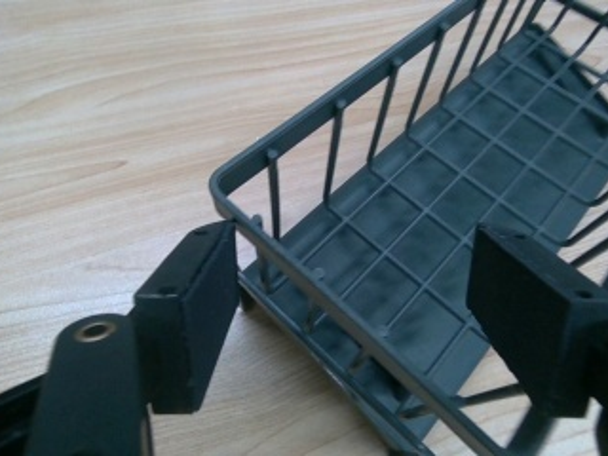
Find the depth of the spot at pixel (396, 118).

Around 0.253 m.

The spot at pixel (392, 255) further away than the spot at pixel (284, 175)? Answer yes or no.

No.

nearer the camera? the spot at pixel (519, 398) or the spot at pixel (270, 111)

The spot at pixel (519, 398).

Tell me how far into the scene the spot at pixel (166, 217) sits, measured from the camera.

Around 0.214 m.

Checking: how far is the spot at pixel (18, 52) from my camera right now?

Around 0.265 m.

